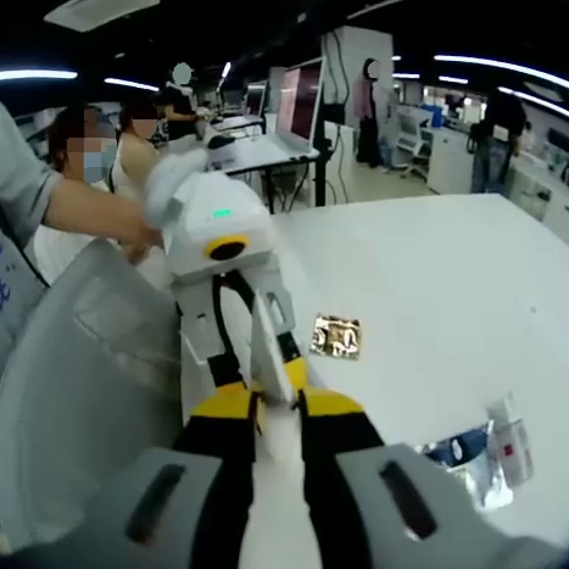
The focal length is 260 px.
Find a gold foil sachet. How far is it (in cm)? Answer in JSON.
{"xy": [335, 335], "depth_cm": 32.0}
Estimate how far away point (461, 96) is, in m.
2.88
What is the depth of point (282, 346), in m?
0.19
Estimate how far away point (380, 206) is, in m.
0.61
